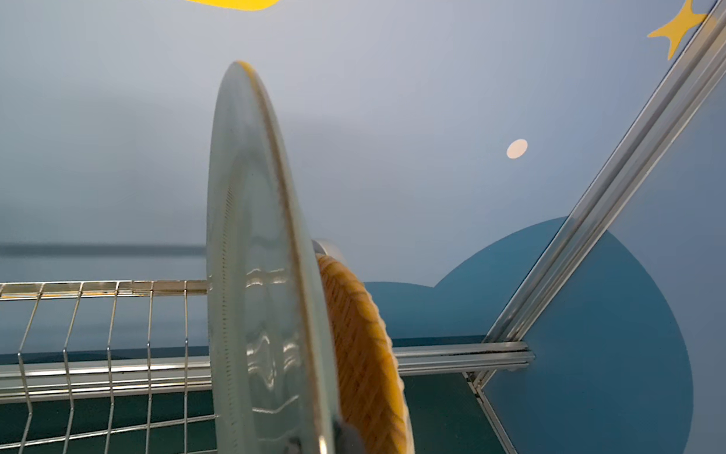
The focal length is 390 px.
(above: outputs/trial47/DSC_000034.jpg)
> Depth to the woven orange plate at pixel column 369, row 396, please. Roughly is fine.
0.15 metres.
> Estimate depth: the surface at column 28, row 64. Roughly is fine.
0.28 metres.
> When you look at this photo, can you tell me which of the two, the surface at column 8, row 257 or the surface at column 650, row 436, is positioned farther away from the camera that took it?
The surface at column 650, row 436.
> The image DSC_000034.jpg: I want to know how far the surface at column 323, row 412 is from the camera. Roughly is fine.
0.08 metres.
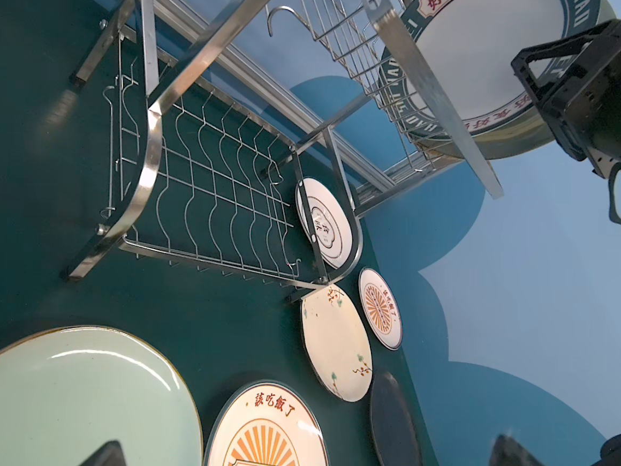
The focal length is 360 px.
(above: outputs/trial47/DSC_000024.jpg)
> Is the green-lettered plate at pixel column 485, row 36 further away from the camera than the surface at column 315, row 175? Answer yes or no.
No.
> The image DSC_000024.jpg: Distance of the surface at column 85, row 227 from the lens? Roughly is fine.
0.34 metres.
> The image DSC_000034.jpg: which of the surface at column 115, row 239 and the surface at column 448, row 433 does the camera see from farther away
The surface at column 448, row 433.
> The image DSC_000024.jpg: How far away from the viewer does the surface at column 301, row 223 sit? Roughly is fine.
0.65 metres.
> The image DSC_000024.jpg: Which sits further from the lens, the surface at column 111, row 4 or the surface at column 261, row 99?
The surface at column 261, row 99.
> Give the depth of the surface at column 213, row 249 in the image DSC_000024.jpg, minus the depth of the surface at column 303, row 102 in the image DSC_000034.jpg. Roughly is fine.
0.08 metres.
